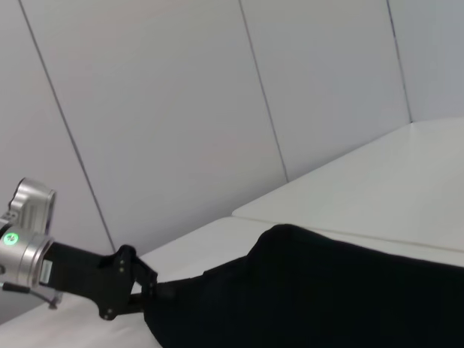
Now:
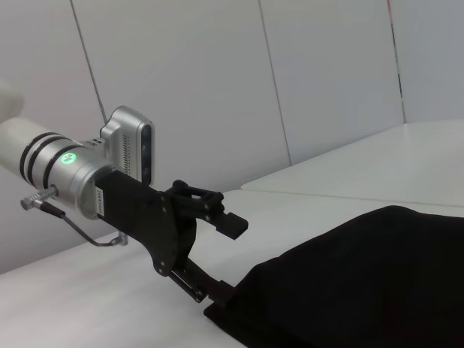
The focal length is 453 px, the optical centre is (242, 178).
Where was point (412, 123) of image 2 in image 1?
[419, 123]
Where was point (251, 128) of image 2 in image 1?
[240, 144]
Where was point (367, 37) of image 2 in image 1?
[362, 30]
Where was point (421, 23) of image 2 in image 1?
[420, 11]
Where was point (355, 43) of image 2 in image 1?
[349, 39]
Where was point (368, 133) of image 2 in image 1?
[370, 135]
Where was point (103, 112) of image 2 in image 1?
[73, 145]
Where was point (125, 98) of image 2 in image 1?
[97, 128]
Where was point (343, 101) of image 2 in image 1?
[340, 103]
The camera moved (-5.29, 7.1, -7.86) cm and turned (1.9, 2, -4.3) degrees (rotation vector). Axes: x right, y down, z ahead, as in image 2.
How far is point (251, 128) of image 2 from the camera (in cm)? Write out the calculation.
In image 1: (240, 144)
Lens distortion: small
Without the rotation = (240, 144) rotated by (-1.9, -2, 4.3) degrees = (226, 158)
Disparity in y = 158 - 128 = 30 px
Pixels from centre = 158 - 178 = -20 px
Depth = (focal length · move down - pixels from centre · move ahead) / disparity = (453 · 7.1 - (-20) · (-7.86)) / 30 = (3216.3 - 157.2) / 30 = 3059.1 / 30 = 102.0 cm
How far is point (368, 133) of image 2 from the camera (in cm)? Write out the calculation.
In image 1: (370, 135)
Lens distortion: small
Without the rotation = (370, 135) rotated by (-1.9, -2, 4.3) degrees = (355, 159)
Disparity in y = 159 - 133 = 26 px
Pixels from centre = 159 - 178 = -19 px
Depth = (focal length · move down - pixels from centre · move ahead) / disparity = (453 · 7.1 - (-19) · (-7.86)) / 26 = (3216.3 - 149.34) / 26 = 3066.96 / 26 = 118.0 cm
